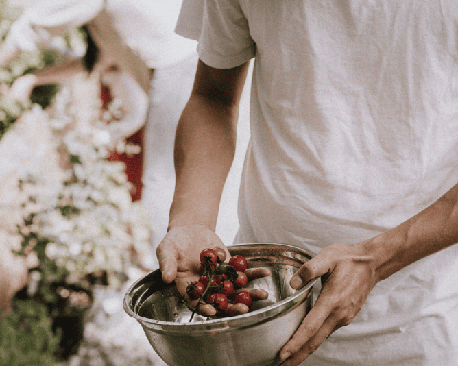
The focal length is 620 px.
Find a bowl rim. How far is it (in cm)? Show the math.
Location: (227, 319)
Edges: (131, 316), (315, 282)
Size in pixels = sqrt((315 - 131)^2 + (316 - 282)^2) = 187 px
True size ≈ 23.9 cm
Distance from the camera = focal length * true size / size in pixels = 620 * 23.9 / 187 = 79.2 cm
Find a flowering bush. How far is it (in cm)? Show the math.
Location: (83, 197)
Edges: (70, 88), (93, 271)
Size in pixels = sqrt((93 - 70)^2 + (271 - 88)^2) = 184 px
True size ≈ 60.8 cm
Distance from the camera = focal length * true size / size in pixels = 620 * 60.8 / 184 = 204.9 cm
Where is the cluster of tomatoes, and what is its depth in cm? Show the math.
Location: (220, 280)
Edges: (202, 250), (249, 307)
Size in pixels = sqrt((249 - 202)^2 + (307 - 250)^2) = 74 px
True size ≈ 11.3 cm
Distance from the camera = focal length * true size / size in pixels = 620 * 11.3 / 74 = 94.7 cm
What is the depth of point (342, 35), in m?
0.959
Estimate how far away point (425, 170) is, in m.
0.951
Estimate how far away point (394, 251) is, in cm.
89.4
